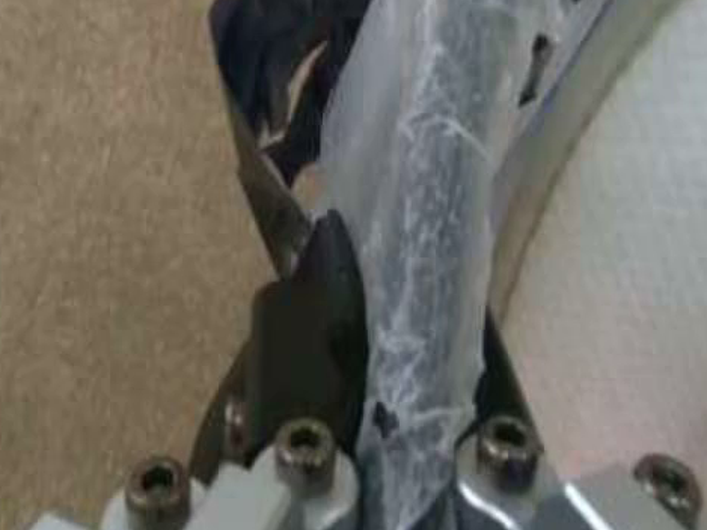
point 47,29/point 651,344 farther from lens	point 47,29
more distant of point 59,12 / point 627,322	point 59,12
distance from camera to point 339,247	0.132 meters
